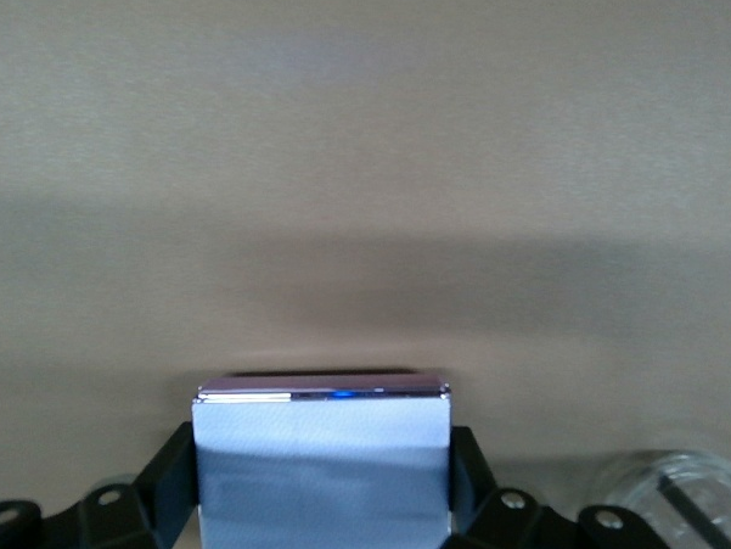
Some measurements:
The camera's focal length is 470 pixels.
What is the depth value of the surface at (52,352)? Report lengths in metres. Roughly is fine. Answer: About 0.15 metres from the camera.
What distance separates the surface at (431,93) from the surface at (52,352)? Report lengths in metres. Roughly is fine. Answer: Roughly 0.14 metres.
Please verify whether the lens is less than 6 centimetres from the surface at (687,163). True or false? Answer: false
